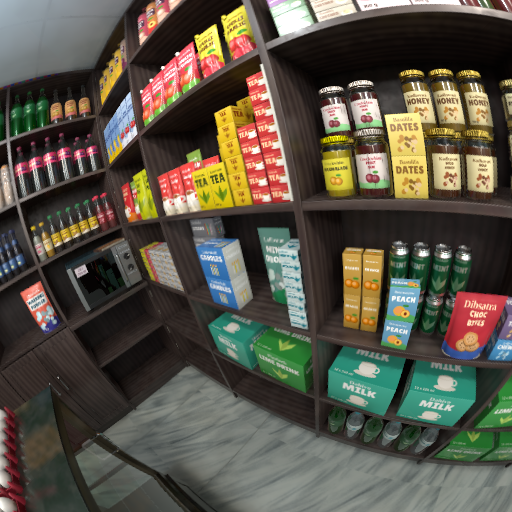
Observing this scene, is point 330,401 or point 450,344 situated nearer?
point 450,344

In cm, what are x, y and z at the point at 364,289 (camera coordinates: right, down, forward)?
(29.0, 9.0, 53.6)

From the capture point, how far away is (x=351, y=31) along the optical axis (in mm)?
255

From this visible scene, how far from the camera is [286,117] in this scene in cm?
41.7

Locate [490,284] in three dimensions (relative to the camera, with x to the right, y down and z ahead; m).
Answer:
(0.806, 0.098, 0.443)

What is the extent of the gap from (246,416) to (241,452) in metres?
0.279

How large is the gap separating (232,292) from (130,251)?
83.4 cm

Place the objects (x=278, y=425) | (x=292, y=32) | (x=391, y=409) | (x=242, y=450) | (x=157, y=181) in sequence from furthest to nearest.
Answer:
(x=278, y=425) > (x=242, y=450) > (x=157, y=181) > (x=391, y=409) > (x=292, y=32)

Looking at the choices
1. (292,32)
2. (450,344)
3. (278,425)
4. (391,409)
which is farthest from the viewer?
(278,425)

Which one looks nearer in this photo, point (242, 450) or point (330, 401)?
point (330, 401)

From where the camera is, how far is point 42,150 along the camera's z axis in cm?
90.2

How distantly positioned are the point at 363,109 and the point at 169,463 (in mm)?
1920

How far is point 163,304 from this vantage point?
60.89 inches

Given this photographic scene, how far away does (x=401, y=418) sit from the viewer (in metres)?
0.550

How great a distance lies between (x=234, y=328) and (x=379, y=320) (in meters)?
0.680

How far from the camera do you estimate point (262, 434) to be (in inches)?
42.22

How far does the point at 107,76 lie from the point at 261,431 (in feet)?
7.891

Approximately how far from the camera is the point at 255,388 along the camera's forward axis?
1.320 m

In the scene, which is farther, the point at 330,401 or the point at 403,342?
the point at 330,401

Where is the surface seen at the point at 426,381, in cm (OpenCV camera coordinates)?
(57.2, 42.1, 49.7)

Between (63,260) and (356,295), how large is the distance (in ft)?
5.786

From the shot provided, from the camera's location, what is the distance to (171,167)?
2.975 ft

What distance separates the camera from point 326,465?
2.569ft
